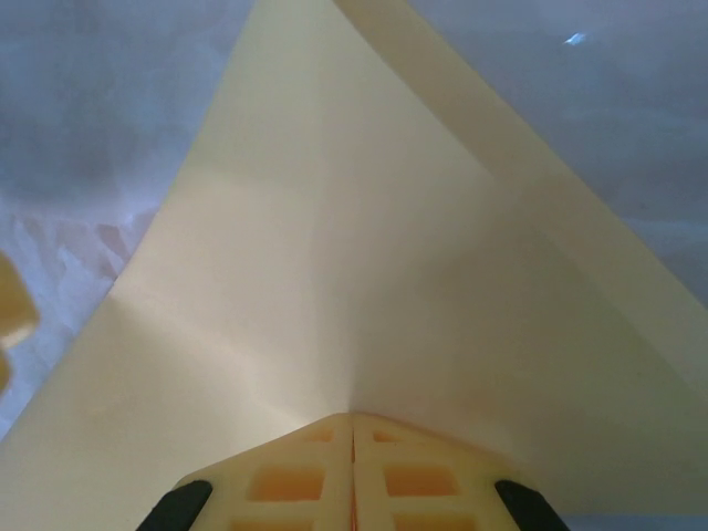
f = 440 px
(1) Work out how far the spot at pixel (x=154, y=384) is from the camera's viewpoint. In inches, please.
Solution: 4.4 in
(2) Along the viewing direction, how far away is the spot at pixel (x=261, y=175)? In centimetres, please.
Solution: 8.1 cm
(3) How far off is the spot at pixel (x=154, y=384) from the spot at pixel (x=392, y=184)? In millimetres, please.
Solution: 85 mm
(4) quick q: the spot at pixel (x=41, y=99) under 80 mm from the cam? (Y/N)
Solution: N
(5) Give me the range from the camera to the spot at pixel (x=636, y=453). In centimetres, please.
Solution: 6.4 cm
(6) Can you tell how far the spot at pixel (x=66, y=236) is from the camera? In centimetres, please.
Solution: 12.1 cm
